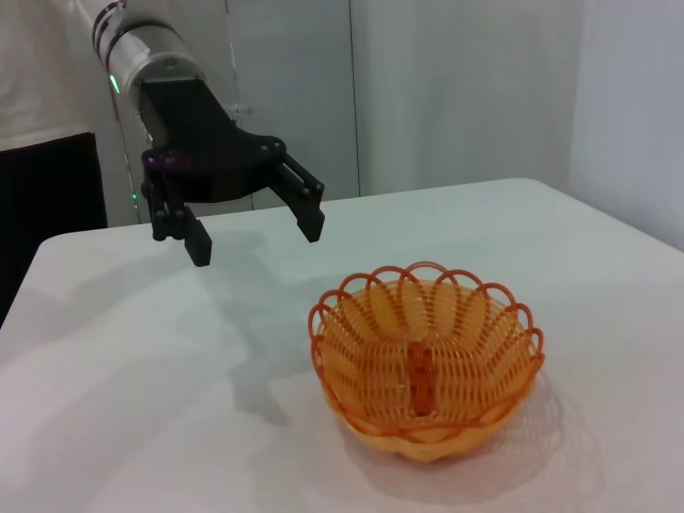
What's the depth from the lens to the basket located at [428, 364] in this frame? 0.435 meters
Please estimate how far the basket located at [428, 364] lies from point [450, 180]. 0.881 meters
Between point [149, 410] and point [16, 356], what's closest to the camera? point [149, 410]
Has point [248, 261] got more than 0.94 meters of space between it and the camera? no
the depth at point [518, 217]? 0.724 meters
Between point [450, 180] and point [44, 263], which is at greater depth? point [450, 180]
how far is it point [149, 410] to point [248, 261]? 0.235 meters
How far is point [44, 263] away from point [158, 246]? 0.106 meters
